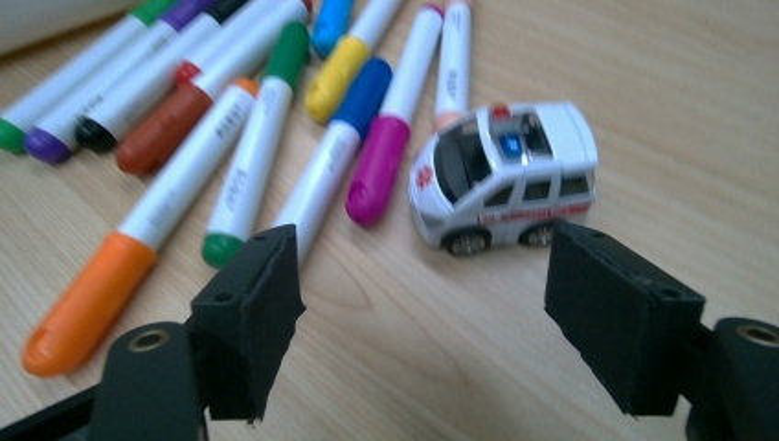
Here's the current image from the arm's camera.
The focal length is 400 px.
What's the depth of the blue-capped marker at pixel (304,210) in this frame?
14.3 cm
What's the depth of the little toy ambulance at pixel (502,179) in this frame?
12.2 cm
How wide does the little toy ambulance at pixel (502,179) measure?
6.1 cm
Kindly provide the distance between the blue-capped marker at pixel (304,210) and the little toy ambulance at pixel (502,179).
6.9 cm
